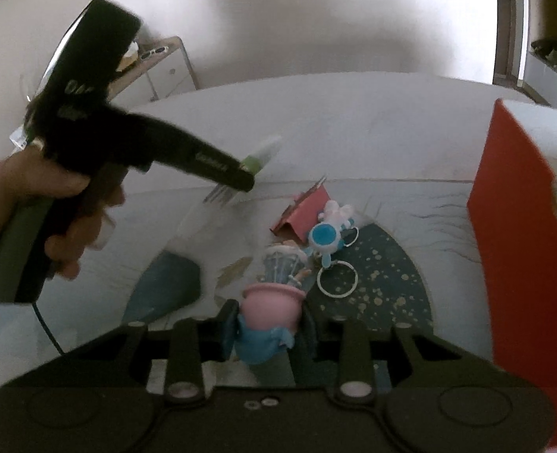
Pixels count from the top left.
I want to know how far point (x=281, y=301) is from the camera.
Around 12.0 cm.

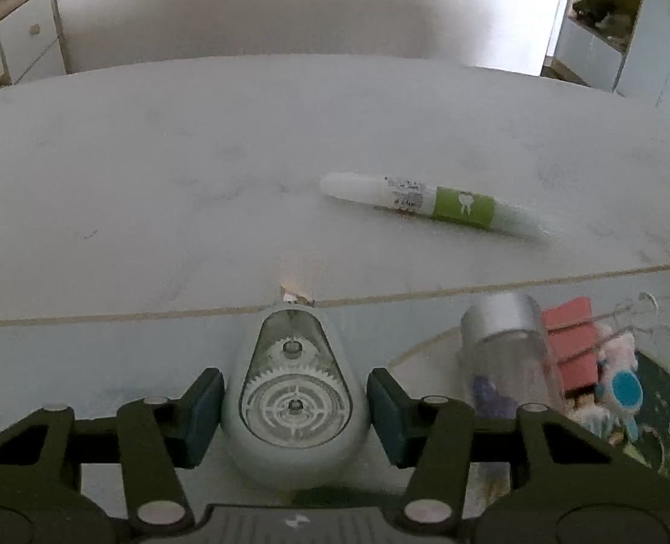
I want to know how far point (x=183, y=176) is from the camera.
Around 25.7 cm.

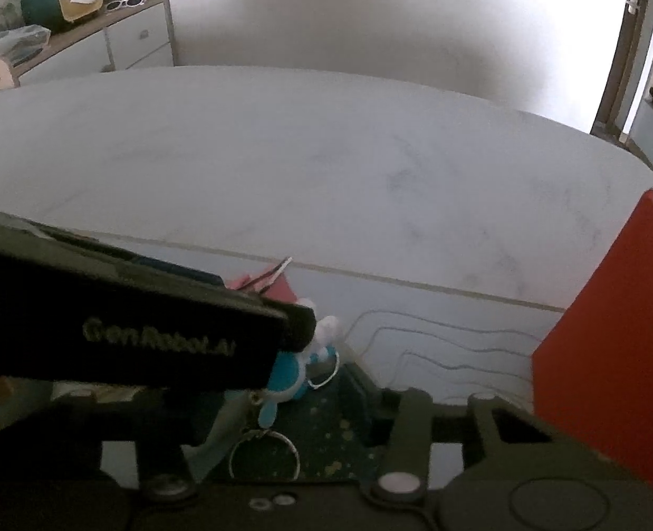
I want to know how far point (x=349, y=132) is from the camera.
Around 31.4 cm.

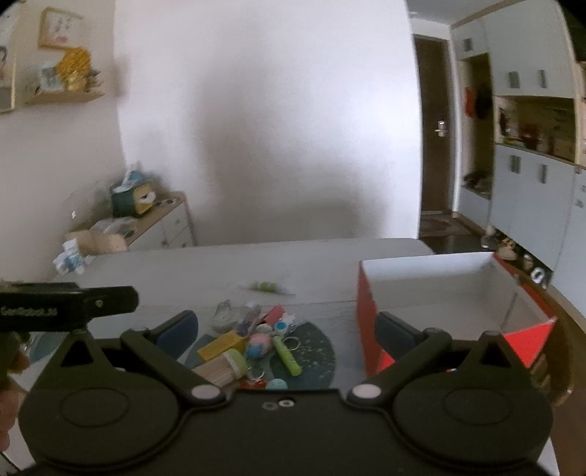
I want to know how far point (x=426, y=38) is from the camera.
Around 190.9 cm.

